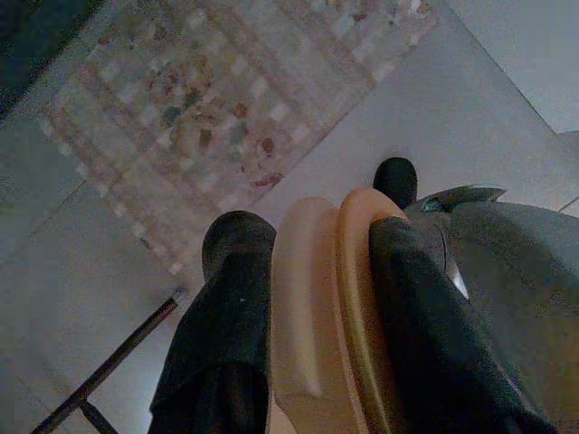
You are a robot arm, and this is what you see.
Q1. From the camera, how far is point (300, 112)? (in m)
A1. 0.626 m.

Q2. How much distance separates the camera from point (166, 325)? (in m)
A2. 0.716 m.

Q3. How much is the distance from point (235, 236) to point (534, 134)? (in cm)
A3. 65.5 cm.

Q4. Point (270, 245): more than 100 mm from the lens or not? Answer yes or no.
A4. No.

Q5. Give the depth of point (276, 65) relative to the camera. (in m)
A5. 0.619 m.

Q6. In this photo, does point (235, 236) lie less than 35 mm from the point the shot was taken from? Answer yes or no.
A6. No.

